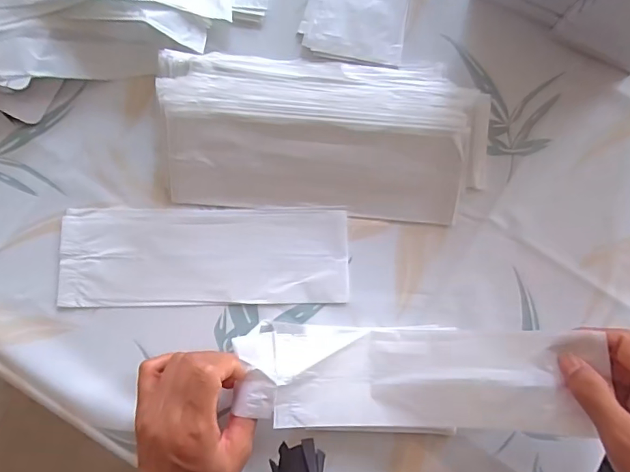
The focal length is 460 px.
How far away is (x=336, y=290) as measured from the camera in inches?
15.96

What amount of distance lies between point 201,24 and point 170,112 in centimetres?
10.9

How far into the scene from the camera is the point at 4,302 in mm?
403

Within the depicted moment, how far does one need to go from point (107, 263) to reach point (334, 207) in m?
0.209

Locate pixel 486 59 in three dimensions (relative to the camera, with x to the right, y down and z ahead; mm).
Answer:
(166, -171, 447)

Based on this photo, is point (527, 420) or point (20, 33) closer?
point (527, 420)

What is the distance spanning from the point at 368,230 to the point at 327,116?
0.106 meters

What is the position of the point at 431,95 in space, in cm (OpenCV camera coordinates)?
(10.3, -12.4, 40.6)

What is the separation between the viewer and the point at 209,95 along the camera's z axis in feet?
1.287

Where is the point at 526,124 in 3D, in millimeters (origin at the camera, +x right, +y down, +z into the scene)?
(199, -105, 432)

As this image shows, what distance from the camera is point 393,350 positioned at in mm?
375

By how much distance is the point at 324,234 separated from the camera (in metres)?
0.411

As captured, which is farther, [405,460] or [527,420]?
[405,460]

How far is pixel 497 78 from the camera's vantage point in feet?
1.449

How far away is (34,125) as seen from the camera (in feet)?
1.398

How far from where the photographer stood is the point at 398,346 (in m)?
0.375

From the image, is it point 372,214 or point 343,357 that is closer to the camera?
point 343,357

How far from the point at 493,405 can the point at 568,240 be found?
0.173 metres

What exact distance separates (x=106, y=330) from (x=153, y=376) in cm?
7.6

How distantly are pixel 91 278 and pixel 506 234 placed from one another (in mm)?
372

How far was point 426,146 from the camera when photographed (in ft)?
1.288

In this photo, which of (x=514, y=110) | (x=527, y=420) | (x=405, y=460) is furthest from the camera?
(x=514, y=110)

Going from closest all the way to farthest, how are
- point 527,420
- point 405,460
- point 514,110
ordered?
point 527,420, point 405,460, point 514,110
